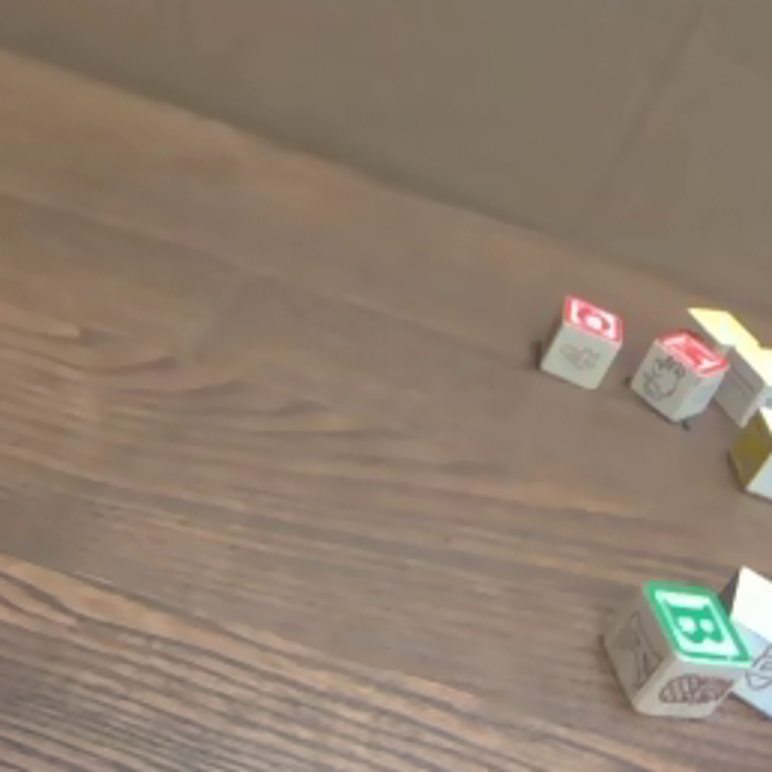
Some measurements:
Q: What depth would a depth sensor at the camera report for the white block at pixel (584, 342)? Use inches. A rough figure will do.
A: About 19 in.
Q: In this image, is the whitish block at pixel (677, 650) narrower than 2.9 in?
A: Yes.
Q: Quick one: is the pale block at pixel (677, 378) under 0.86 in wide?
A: No.
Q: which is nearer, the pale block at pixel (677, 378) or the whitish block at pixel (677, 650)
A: The whitish block.
